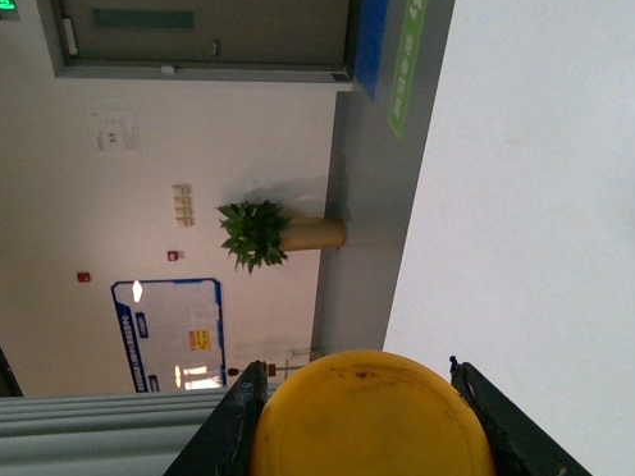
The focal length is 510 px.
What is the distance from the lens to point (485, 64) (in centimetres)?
34.3

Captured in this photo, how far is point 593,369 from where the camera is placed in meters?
0.246

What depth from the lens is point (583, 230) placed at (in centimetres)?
25.2

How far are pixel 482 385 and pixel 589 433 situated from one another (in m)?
0.202

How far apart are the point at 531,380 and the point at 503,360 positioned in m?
0.032

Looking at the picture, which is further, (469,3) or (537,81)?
(469,3)

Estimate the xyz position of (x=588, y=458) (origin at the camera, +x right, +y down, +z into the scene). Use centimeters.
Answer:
(13.5, 11.0, 24.9)

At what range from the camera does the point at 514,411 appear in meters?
0.083

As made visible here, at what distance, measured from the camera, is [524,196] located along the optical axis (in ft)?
0.991

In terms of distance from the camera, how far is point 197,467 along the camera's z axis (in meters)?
0.067

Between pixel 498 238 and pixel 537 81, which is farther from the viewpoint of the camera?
pixel 498 238

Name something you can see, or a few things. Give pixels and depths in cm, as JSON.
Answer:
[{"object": "yellow button", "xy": [371, 458], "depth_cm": 7.1}]

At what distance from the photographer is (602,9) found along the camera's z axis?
0.777 ft

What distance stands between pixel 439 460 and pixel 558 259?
0.751 feet

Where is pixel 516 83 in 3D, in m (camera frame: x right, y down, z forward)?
(0.118, -0.091, 0.308)

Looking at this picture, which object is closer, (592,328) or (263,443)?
(263,443)

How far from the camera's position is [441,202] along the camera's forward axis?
0.419 m

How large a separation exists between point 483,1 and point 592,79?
0.421ft
